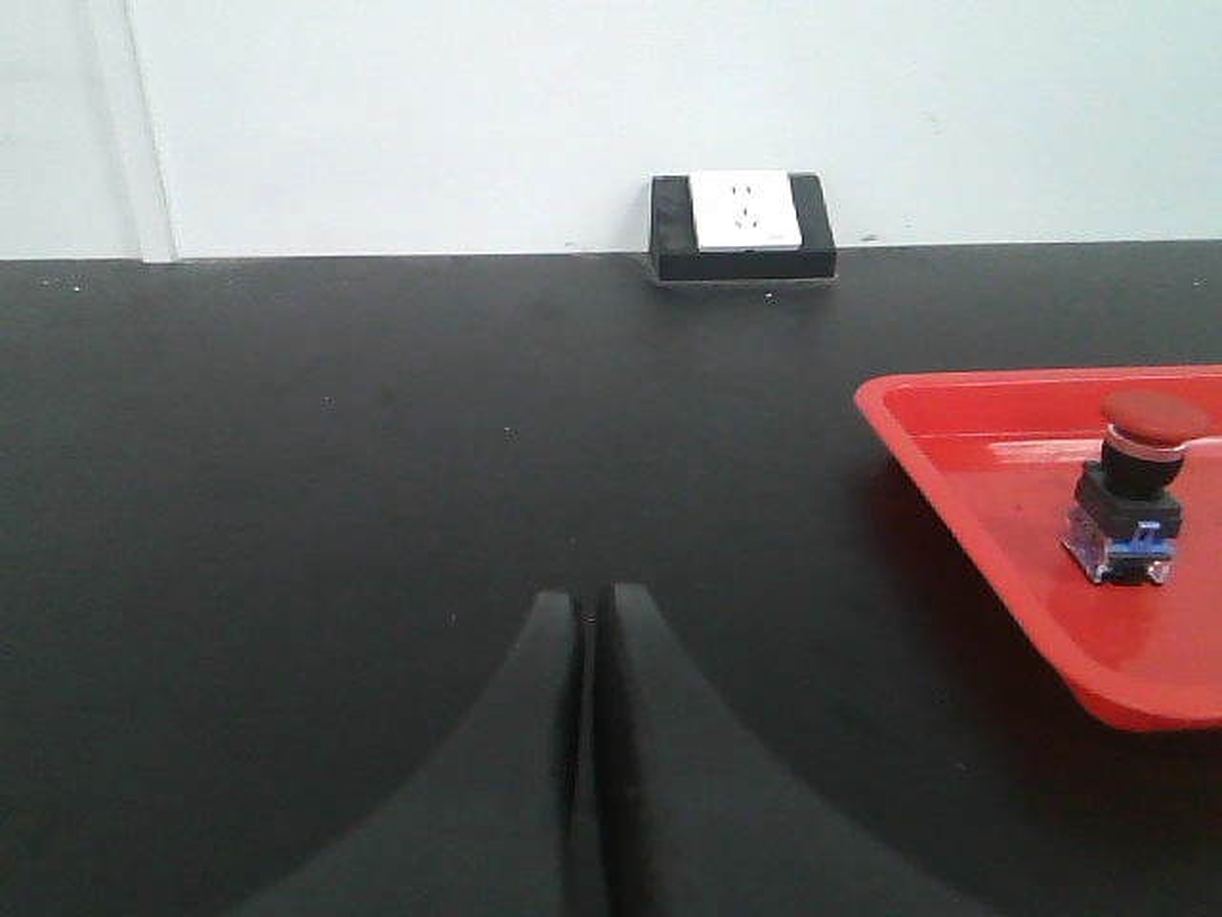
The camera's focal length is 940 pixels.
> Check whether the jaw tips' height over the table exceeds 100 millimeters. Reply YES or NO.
YES
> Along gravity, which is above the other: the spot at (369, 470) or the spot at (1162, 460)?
the spot at (1162, 460)
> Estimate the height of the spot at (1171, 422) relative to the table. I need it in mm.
76 millimeters
